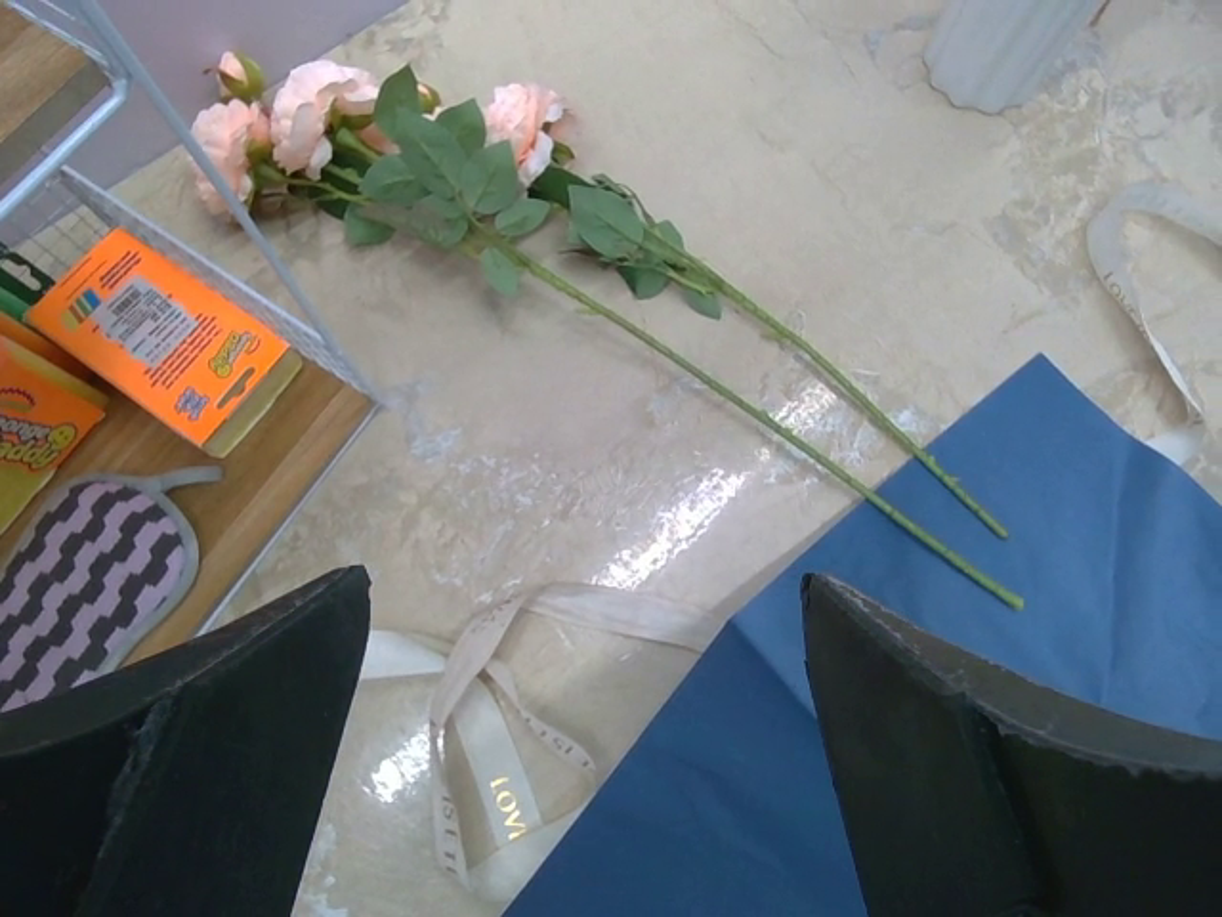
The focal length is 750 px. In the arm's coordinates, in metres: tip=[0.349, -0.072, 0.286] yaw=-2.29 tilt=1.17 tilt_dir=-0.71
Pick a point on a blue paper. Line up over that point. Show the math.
Blue paper: pixel (715, 820)
Going straight down, the gripper lands at: (608, 668)
Gap right in the image ~ 0.041 m
Gap up in the image ~ -0.060 m
Image right, in the arm's axes = (cos(yaw), sin(yaw)) = (cos(-2.29), sin(-2.29)) = (-0.659, -0.752)
Image up, in the arm's axes = (-sin(yaw), cos(yaw)) = (0.752, -0.659)
Move = gap right * image right + gap up * image up = 0.041 * (-0.659, -0.752) + (-0.060) * (0.752, -0.659) = (-0.072, 0.009) m
New position = tip + move = (0.349, -0.072) + (-0.072, 0.009) = (0.277, -0.063) m
Length of the move = sqrt((-0.072)**2 + 0.009**2) = 0.073 m
Lined up before the move (within 0.02 m)? 0.073 >= 0.02, so no
